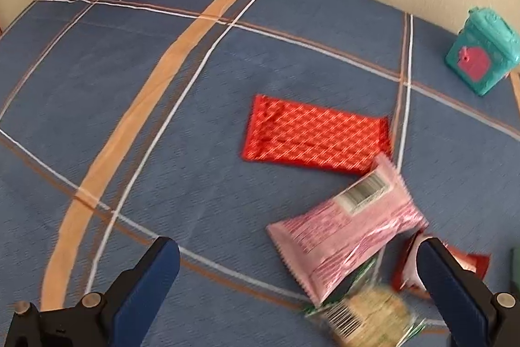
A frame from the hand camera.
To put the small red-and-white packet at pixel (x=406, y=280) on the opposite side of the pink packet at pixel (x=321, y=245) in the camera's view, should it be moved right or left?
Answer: left
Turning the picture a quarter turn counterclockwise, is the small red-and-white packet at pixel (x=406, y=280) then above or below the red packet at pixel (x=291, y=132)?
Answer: above
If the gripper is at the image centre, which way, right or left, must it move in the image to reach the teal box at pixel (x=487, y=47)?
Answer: right
